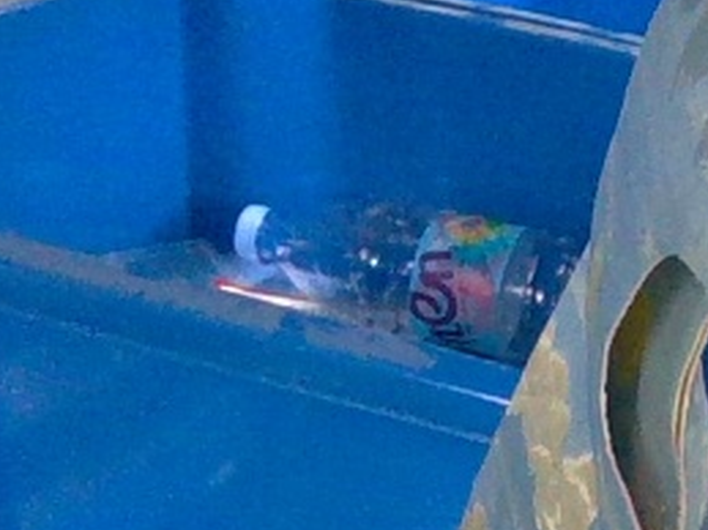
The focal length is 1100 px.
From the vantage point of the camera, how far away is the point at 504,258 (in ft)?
1.726

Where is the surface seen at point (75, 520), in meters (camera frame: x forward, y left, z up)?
(0.338, 0.082, -0.077)

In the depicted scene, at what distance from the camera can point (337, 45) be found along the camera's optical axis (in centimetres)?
62.3

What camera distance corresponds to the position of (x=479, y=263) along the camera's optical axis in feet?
1.731

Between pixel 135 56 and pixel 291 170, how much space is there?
0.103m

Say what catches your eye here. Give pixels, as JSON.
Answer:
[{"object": "clear bottle", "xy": [416, 269]}]

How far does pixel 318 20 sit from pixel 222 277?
15.0cm

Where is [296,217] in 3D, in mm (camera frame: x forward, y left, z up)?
(641, 31, 26)

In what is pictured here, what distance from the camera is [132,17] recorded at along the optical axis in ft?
2.038

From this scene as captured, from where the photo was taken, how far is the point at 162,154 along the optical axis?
2.148ft

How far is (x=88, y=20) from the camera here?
592 millimetres

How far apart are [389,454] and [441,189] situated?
363 mm

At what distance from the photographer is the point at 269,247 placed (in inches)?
23.74

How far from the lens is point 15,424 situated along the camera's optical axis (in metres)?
0.327
